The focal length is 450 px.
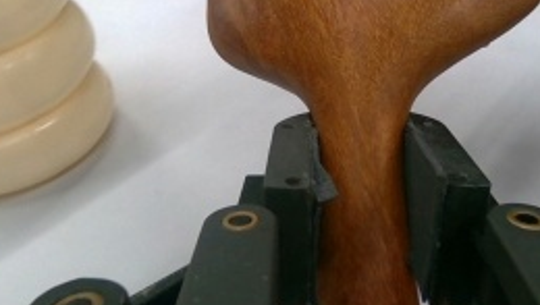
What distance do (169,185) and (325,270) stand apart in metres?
0.145

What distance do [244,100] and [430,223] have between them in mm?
202

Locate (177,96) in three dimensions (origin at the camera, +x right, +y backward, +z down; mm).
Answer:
(-54, -274, -34)

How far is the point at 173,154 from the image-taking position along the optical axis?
23.5cm

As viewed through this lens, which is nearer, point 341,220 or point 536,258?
point 536,258

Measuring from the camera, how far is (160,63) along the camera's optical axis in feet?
0.998

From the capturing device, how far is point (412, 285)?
0.083 m

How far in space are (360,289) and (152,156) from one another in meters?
0.173

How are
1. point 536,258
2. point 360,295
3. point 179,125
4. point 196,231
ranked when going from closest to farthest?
point 536,258 → point 360,295 → point 196,231 → point 179,125

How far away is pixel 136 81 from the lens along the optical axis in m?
0.289

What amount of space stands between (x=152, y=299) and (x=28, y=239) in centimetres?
15.7

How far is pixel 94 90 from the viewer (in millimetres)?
228

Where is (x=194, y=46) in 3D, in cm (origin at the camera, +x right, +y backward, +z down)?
(-5.2, -31.7, -7.4)

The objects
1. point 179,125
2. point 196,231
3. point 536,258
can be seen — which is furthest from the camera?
point 179,125

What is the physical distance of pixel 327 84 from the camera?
0.090m

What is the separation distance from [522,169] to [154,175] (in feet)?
0.585

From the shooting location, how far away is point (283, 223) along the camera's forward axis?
0.243 feet

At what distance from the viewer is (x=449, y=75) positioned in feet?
0.891

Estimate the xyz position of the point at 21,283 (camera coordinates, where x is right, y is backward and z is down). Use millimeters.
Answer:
(-96, -185, 51)

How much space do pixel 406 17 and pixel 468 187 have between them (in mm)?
39

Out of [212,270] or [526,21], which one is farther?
[526,21]

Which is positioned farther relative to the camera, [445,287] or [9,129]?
[9,129]

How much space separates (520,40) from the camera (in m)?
0.298
